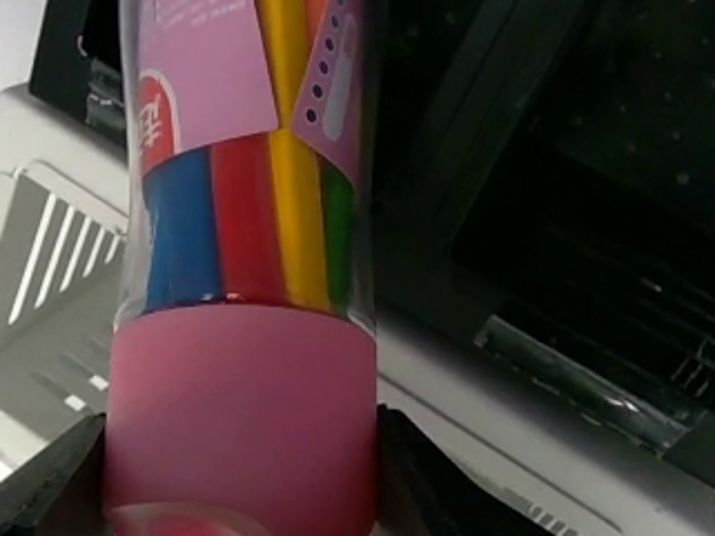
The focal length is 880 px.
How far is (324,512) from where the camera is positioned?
0.402 ft

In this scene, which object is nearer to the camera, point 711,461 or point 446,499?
point 446,499

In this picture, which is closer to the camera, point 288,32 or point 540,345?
point 288,32

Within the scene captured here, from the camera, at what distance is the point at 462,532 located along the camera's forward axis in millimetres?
91

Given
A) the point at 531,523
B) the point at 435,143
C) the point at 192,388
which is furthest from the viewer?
the point at 435,143

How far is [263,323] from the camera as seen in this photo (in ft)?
0.40

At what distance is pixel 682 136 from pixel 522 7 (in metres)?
0.12

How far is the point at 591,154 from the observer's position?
270 millimetres

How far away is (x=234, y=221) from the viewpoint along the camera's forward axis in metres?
0.13

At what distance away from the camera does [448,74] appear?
169mm

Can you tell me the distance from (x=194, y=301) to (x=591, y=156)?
176 millimetres

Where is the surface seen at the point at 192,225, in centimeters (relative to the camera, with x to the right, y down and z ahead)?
(-2.4, -0.6, 12.9)

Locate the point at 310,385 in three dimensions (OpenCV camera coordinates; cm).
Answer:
(-0.7, 1.7, 12.4)

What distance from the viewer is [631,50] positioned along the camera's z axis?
0.843 ft

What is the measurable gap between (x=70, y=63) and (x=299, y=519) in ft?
0.40

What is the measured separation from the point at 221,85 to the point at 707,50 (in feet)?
0.55

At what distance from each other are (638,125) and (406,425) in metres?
0.16

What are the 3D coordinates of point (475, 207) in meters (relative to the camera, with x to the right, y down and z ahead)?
(0.023, -0.012, 0.179)

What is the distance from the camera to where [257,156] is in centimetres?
13.0

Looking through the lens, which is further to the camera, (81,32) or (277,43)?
(81,32)

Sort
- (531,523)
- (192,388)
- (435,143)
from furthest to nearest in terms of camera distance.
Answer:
(435,143)
(192,388)
(531,523)

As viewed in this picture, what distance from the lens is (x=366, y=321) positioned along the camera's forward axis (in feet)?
0.45

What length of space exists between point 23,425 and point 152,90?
14.1cm
